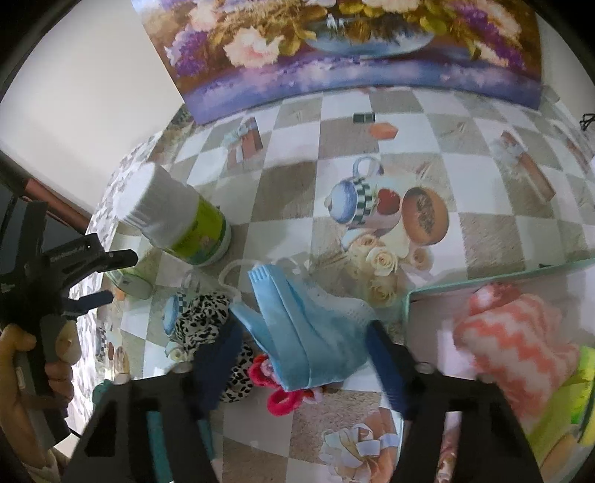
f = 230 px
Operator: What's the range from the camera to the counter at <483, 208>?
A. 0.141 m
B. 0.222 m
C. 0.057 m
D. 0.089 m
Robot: A
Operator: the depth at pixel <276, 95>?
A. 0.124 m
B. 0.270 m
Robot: B
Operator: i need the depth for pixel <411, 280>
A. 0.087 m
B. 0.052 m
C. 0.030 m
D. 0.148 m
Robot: D
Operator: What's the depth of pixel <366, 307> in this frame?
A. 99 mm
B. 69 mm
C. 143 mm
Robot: C
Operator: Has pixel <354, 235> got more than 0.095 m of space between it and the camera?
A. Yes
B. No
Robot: A
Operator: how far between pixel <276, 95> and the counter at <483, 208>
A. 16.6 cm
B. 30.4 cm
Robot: B
